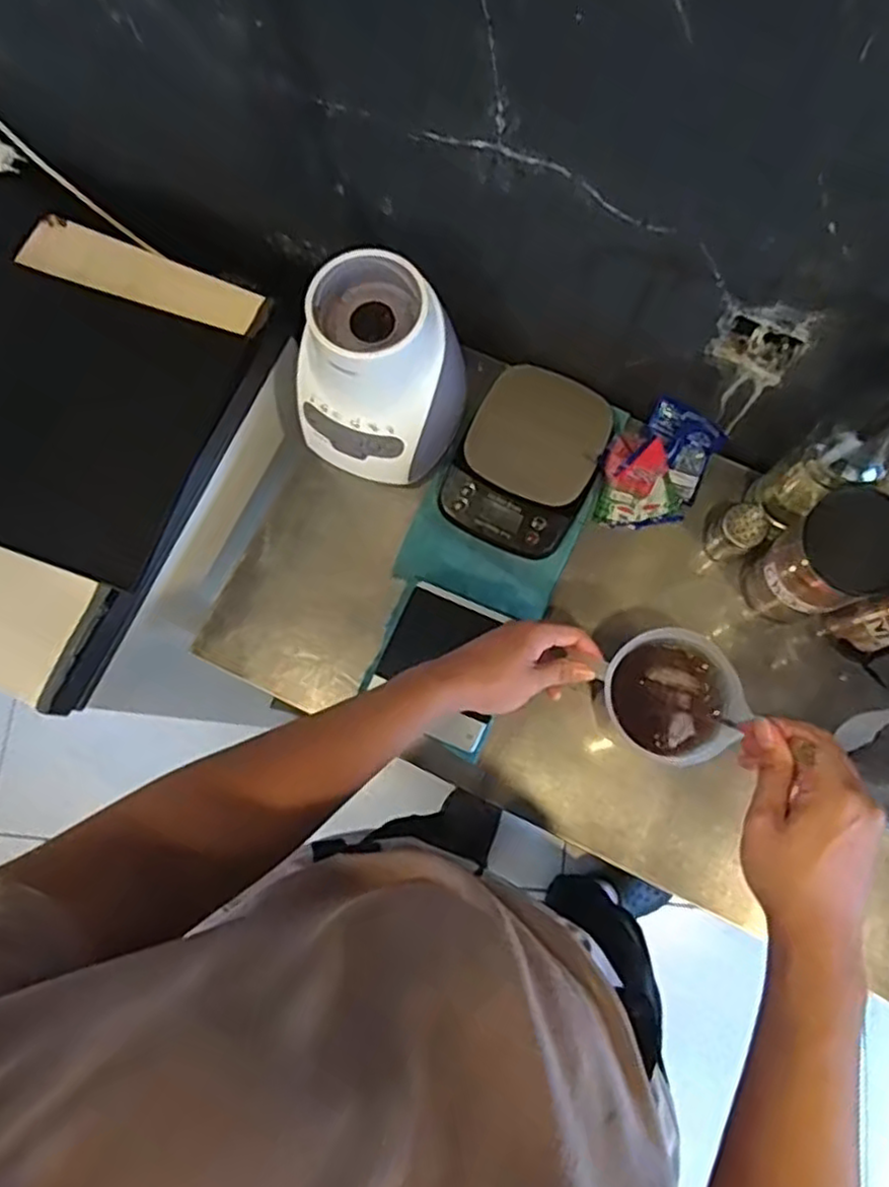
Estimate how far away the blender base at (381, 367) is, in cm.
72.8
